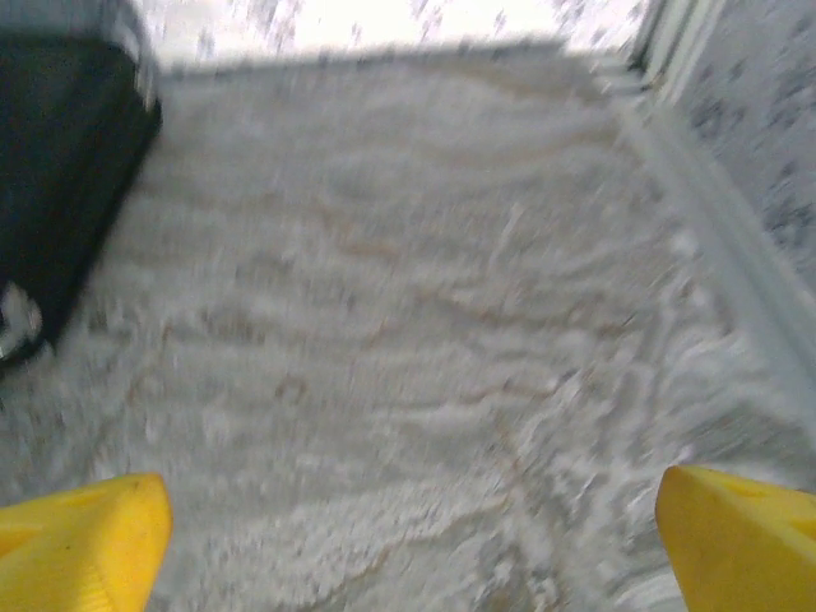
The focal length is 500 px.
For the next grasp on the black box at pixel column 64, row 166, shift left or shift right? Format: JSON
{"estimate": "left"}

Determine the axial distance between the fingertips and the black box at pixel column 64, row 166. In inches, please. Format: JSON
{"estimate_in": 7.0}

